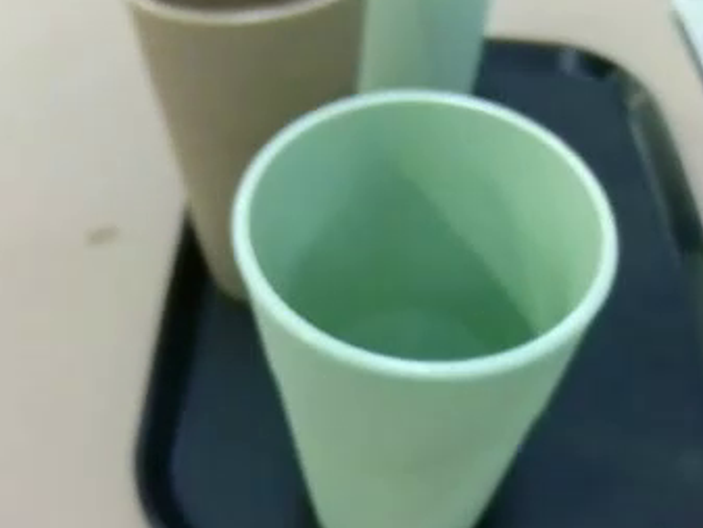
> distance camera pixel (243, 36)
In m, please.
0.223 m
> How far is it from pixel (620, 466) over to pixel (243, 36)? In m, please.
0.226 m
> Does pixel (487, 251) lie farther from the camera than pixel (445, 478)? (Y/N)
Y
